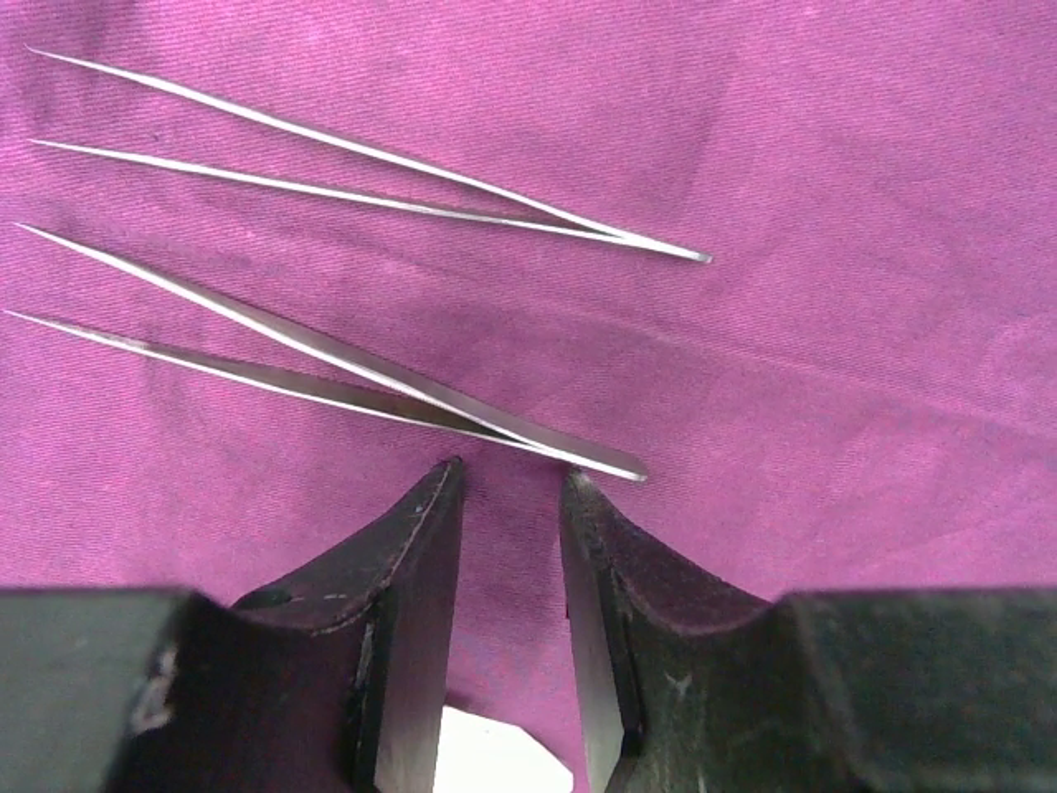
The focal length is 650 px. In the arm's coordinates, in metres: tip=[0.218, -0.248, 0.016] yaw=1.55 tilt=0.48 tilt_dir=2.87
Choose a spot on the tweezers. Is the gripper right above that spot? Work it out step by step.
Tweezers: pixel (426, 403)
Going straight down, the gripper lands at: (508, 482)
Offset right in the picture: about -0.017 m
Offset up in the picture: about 0.021 m
Picture right, in the arm's axes = (cos(yaw), sin(yaw)) = (cos(1.55), sin(1.55)) = (0.021, 1.000)
Picture up, in the arm's axes = (-sin(yaw), cos(yaw)) = (-1.000, 0.021)
Move = offset right * picture right + offset up * picture up = -0.017 * (0.021, 1.000) + 0.021 * (-1.000, 0.021) = (-0.021, -0.017) m
Goal = tip + move = (0.218, -0.248) + (-0.021, -0.017) = (0.197, -0.265) m
Length of the move = sqrt((-0.021)^2 + (-0.017)^2) = 0.027 m
Lined up (within 0.02 m)? 0.027 >= 0.02, so no
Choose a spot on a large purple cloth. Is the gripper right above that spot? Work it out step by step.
Large purple cloth: pixel (831, 395)
Going straight down, the gripper lands at: (508, 482)
Offset right in the picture: about 0.074 m
Offset up in the picture: about 0.019 m
Picture right, in the arm's axes = (cos(yaw), sin(yaw)) = (cos(1.55), sin(1.55)) = (0.021, 1.000)
Picture up, in the arm's axes = (-sin(yaw), cos(yaw)) = (-1.000, 0.021)
Move = offset right * picture right + offset up * picture up = 0.074 * (0.021, 1.000) + 0.019 * (-1.000, 0.021) = (-0.017, 0.074) m
Goal = tip + move = (0.218, -0.248) + (-0.017, 0.074) = (0.201, -0.174) m
Length of the move = sqrt((-0.017)^2 + 0.074^2) = 0.076 m
Lined up (within 0.02 m)? 0.076 >= 0.02, so no
